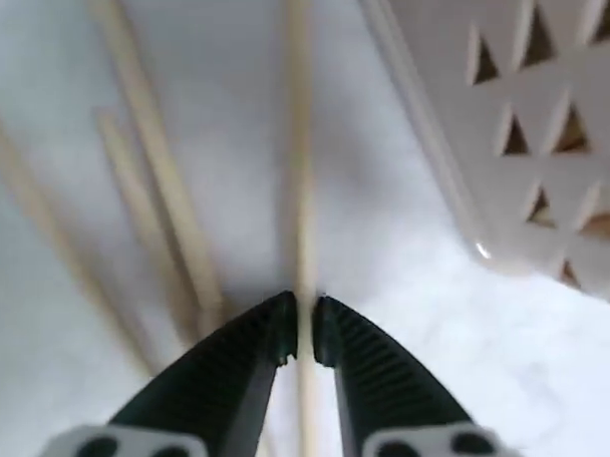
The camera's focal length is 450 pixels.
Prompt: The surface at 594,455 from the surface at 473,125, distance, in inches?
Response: Roughly 4.9 inches

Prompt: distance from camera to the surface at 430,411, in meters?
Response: Roughly 0.085 meters

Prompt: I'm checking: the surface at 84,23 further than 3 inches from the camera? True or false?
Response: True

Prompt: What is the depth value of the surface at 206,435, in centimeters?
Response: Roughly 8.0 centimeters

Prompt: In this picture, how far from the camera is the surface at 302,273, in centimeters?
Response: Roughly 12.8 centimeters

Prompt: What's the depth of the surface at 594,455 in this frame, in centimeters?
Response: Roughly 14.9 centimeters

